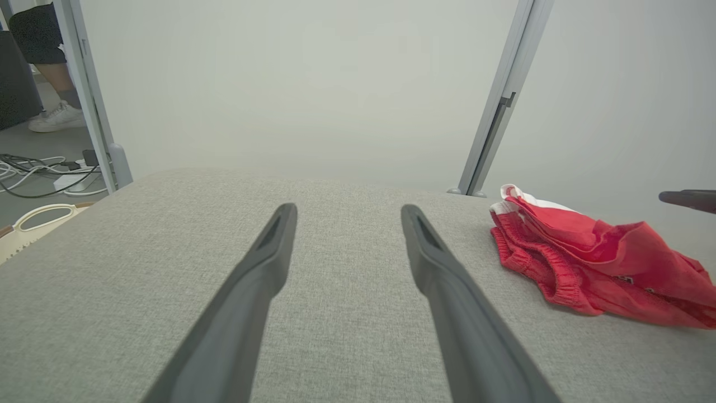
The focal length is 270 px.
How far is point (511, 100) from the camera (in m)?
0.644
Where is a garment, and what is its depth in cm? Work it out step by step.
Pixel: (587, 252)
Opposite edges: (589, 315), (615, 225)
Size in the image = sqrt((615 - 589)**2 + (315 - 225)**2) = 94 px
Actual size ~ 8.2 cm
Depth = focal length * actual size / size in the image = 270 * 8.2 / 94 = 23.6 cm
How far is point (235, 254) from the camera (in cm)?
26.8
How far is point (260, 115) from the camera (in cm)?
70.3
